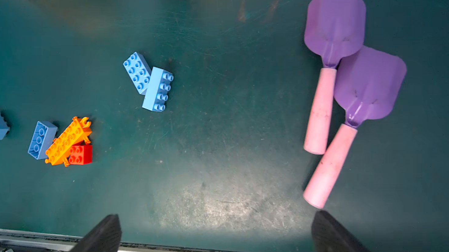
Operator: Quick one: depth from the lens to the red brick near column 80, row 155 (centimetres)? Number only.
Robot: 37.3
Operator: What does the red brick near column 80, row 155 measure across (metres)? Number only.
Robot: 0.038
